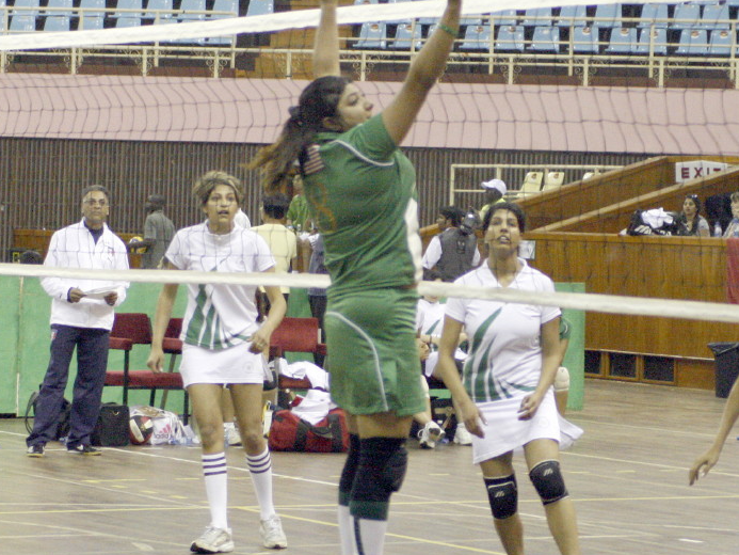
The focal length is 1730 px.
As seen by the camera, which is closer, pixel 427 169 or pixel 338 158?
pixel 338 158

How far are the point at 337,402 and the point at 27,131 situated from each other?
60.4ft

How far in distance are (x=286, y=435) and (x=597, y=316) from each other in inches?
320

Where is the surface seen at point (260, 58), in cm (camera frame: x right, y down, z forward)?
(-151, -305, 2429)

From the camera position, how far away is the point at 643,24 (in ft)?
79.8

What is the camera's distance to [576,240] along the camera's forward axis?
2004 cm

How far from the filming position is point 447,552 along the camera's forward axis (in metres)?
8.32

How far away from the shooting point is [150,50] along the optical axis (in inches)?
948

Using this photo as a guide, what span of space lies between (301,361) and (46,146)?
9.00 metres

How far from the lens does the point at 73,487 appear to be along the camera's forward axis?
10559 millimetres

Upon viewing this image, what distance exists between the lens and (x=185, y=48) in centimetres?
2480

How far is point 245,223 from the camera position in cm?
906

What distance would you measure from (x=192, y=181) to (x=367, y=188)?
699 inches

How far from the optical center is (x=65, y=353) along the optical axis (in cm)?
1203

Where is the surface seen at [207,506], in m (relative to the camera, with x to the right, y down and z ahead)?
(-0.92, 1.30, 9.91)

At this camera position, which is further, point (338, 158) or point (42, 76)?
point (42, 76)

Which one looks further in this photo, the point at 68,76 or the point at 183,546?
the point at 68,76

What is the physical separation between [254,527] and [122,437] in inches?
163

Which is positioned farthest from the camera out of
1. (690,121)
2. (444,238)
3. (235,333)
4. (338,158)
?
(690,121)

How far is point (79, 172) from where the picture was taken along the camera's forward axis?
2315 centimetres

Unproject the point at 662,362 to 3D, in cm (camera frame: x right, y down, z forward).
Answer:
(337, 98, 1970)

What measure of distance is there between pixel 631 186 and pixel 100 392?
35.6ft

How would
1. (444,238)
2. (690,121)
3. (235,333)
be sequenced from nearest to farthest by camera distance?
(235,333)
(444,238)
(690,121)
